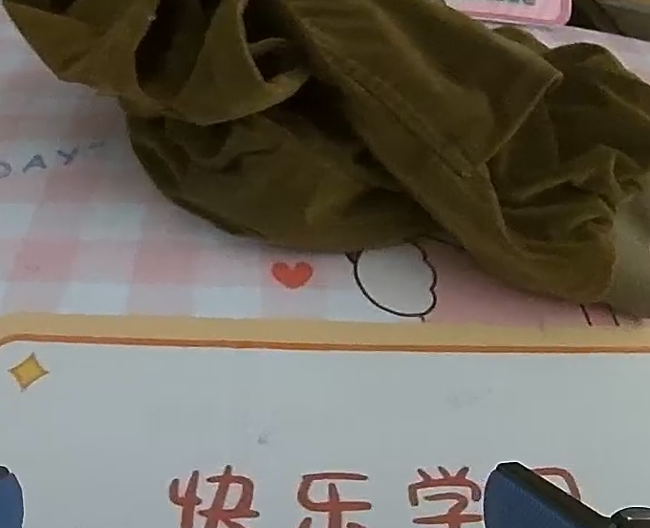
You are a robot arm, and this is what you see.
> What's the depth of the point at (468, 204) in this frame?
10.7 inches
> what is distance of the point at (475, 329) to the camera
11.0 inches
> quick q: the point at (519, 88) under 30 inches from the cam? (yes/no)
yes
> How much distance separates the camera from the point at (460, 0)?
19.5 inches
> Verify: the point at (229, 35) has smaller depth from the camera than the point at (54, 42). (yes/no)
yes
